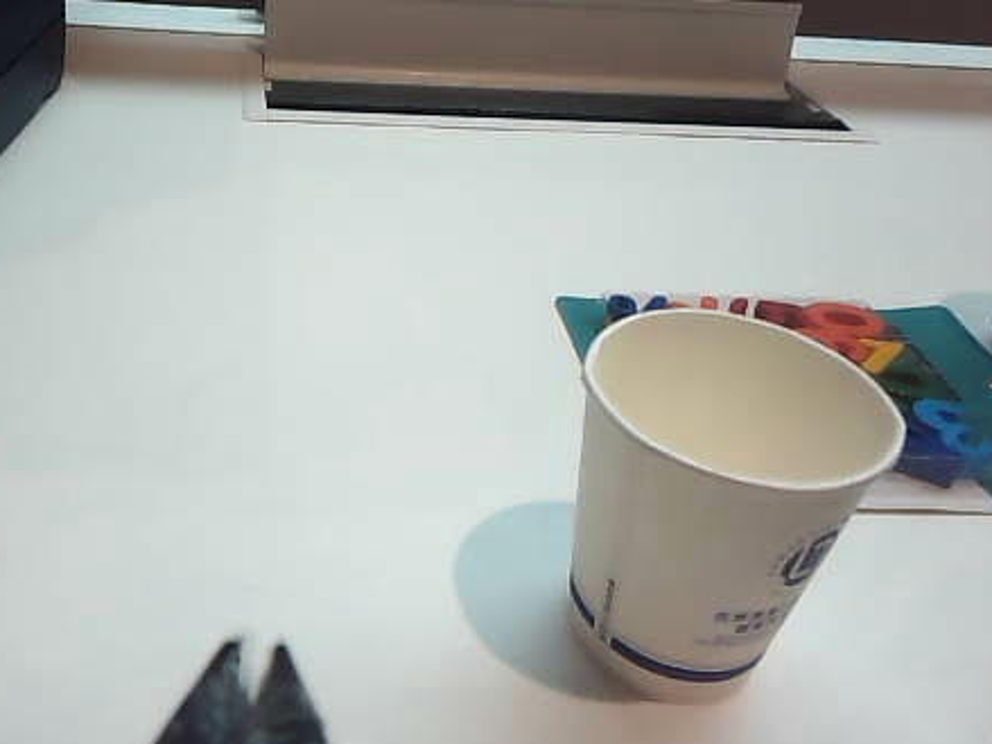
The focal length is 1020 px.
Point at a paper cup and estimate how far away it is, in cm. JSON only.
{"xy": [717, 498], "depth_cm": 22.9}
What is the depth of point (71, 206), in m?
0.488
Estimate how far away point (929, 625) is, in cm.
30.6
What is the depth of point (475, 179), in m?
0.551
